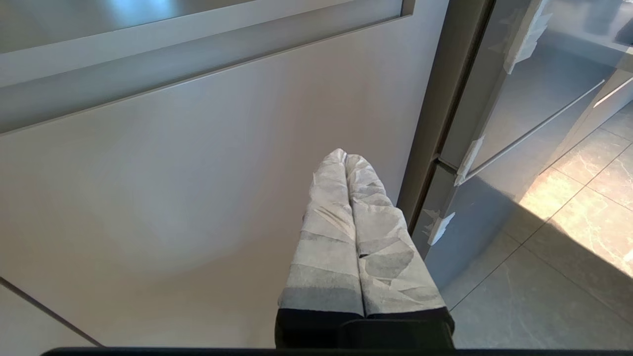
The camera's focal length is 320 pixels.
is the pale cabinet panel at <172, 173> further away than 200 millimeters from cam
Yes
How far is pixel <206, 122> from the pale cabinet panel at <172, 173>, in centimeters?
Around 5.9 centimeters
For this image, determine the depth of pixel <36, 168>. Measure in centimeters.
Around 23.5 centimeters
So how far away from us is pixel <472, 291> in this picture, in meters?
Around 1.180 meters
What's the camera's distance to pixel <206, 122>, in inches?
Around 11.5 inches
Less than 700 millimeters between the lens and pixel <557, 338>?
No
